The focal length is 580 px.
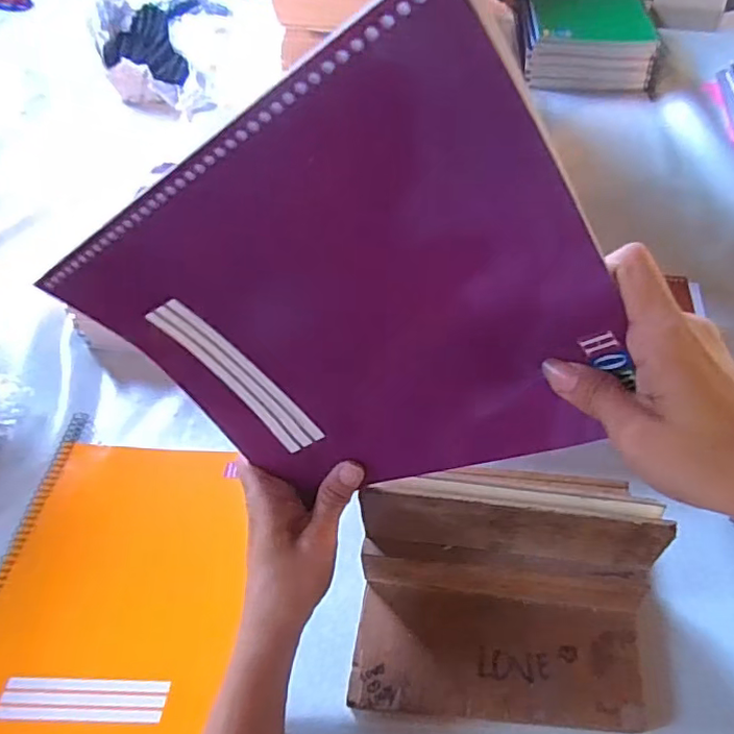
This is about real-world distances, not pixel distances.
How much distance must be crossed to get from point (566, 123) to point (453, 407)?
0.751 metres

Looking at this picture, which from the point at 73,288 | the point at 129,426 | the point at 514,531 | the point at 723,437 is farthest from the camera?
the point at 129,426

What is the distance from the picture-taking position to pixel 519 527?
0.365m

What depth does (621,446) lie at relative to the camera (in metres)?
0.219

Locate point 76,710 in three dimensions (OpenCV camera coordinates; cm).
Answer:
(-21.1, 26.1, 46.4)

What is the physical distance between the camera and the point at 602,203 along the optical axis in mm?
783

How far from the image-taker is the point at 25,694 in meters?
0.446

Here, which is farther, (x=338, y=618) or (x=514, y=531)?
(x=338, y=618)

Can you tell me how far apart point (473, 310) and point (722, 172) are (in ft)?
2.326

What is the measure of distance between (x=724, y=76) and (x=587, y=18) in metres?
0.249

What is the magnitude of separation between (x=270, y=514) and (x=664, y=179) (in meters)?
0.734

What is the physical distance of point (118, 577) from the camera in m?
0.548

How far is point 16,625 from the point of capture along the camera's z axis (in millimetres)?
485

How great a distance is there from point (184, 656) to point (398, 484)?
325mm

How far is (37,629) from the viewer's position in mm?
494

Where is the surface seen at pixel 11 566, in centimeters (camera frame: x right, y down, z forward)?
(-26.5, 15.9, 49.6)

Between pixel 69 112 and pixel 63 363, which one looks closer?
pixel 63 363

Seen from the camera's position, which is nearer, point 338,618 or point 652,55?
point 338,618

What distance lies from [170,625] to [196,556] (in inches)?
2.53

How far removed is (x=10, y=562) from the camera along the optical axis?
498 mm

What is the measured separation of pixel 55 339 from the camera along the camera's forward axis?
646 mm

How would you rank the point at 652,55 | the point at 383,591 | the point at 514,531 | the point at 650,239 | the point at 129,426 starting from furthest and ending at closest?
the point at 652,55
the point at 650,239
the point at 129,426
the point at 383,591
the point at 514,531

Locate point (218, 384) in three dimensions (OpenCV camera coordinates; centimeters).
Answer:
(-7.9, 1.3, 35.5)
